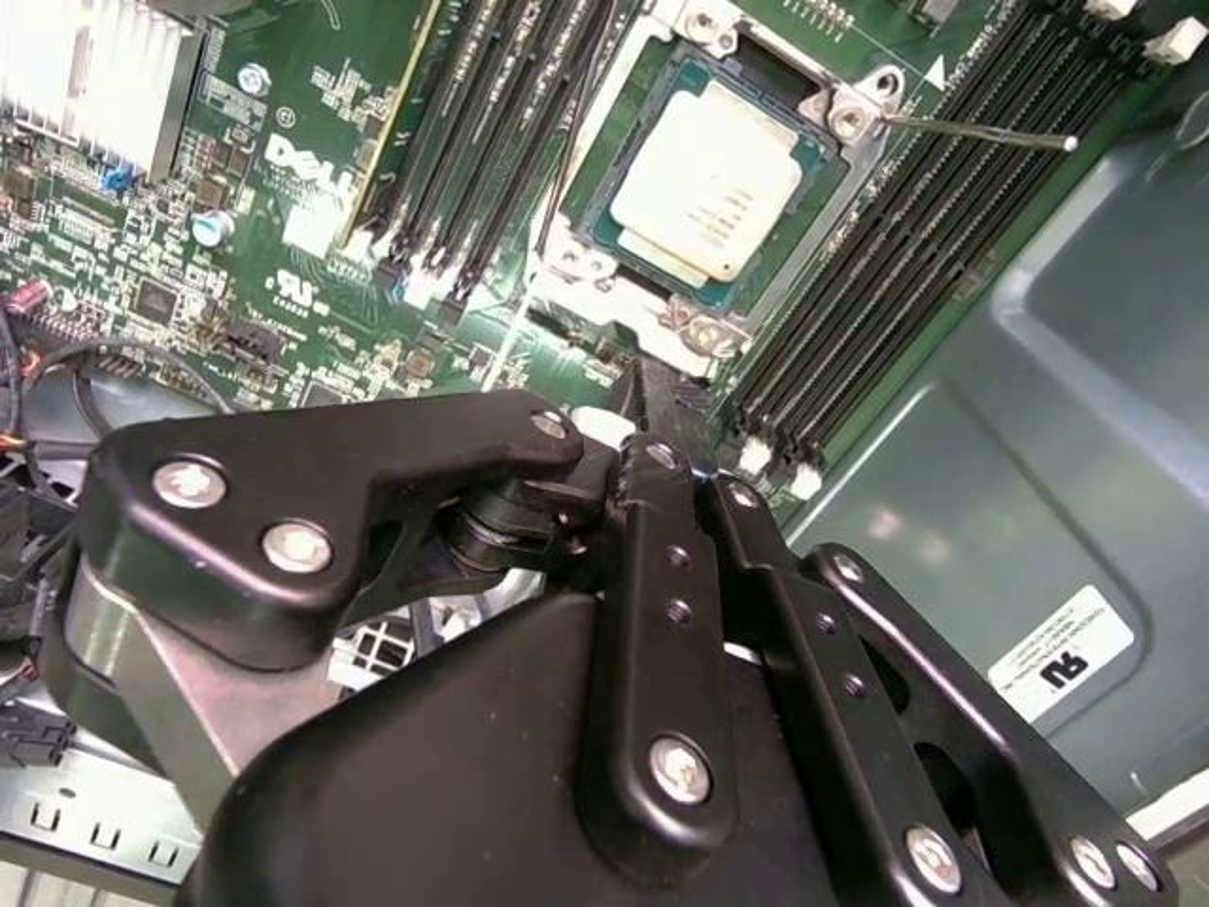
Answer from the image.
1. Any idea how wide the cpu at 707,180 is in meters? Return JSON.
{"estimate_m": 0.042}
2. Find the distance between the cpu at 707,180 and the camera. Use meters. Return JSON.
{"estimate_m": 0.204}
